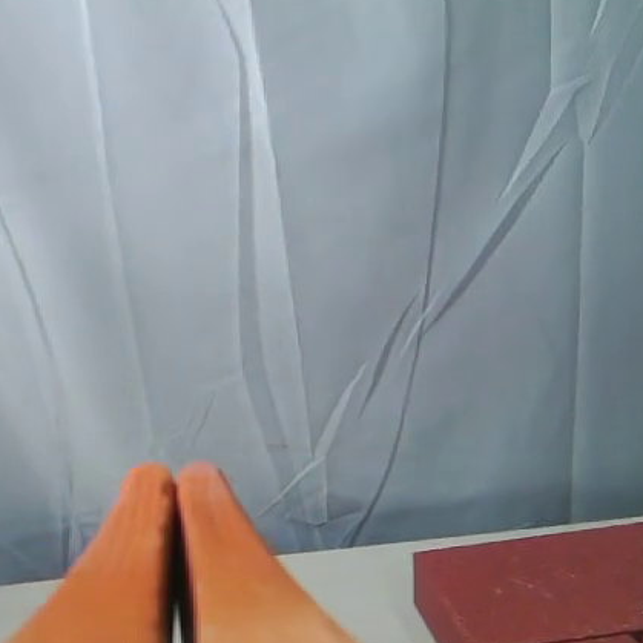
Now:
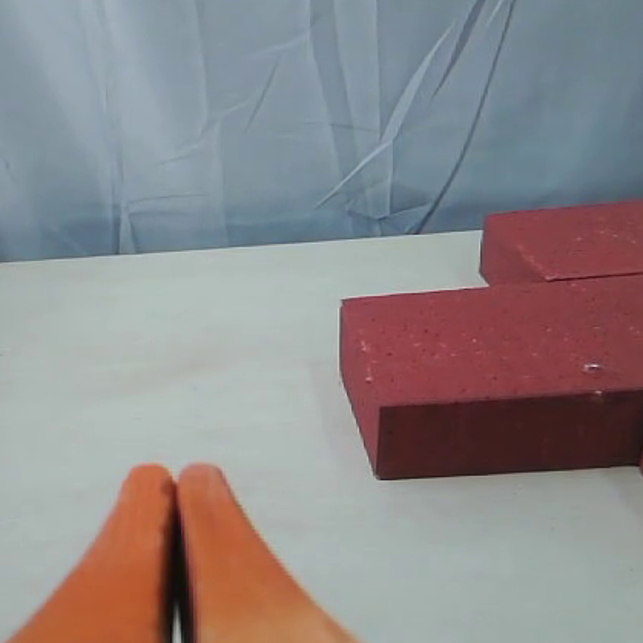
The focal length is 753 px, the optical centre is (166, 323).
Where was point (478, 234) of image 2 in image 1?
[411, 546]
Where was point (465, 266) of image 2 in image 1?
[401, 591]
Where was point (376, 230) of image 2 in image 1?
[317, 537]
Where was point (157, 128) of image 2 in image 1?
[105, 450]
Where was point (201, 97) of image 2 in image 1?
[145, 424]
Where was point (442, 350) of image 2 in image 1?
out of view
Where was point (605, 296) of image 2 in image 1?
out of view
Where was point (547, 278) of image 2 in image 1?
out of view
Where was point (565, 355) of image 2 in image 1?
out of view
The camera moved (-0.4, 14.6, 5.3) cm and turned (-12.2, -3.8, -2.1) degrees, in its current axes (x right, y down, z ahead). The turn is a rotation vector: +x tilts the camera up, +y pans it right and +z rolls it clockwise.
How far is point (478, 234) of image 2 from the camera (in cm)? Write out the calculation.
Same point in image 1: (411, 546)
Lens distortion: small
Without the rotation = (411, 546) rotated by (12.2, 3.8, 2.1) degrees = (451, 392)
Parallax in y = 392 - 234 = 158 px
Pixels from centre = 392 - 323 = 69 px
Depth = (focal length · move down - pixels from centre · move ahead) / parallax = (753 · 14.6 - 69 · 5.3) / 158 = (10993.8 - 365.7) / 158 = 10628.1 / 158 = 67.3 cm
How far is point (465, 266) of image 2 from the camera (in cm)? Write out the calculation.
Same point in image 1: (401, 591)
Lens distortion: small
Without the rotation = (401, 591) rotated by (12.2, 3.8, 2.1) degrees = (436, 433)
Parallax in y = 433 - 266 = 167 px
Pixels from centre = 433 - 323 = 110 px
Depth = (focal length · move down - pixels from centre · move ahead) / parallax = (753 · 14.6 - 110 · 5.3) / 167 = (10993.8 - 583) / 167 = 10410.8 / 167 = 62.3 cm
